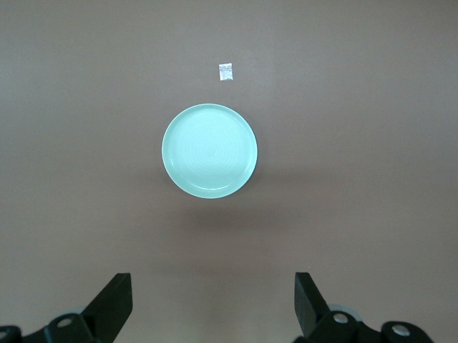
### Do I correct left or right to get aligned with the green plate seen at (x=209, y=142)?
Left

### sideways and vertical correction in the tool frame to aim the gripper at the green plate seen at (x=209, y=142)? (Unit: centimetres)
Left by 3 centimetres / up by 9 centimetres

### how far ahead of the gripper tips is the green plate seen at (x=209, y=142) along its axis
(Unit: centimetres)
Approx. 39 centimetres

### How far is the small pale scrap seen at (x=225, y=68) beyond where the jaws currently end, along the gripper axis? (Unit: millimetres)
Approx. 371 millimetres

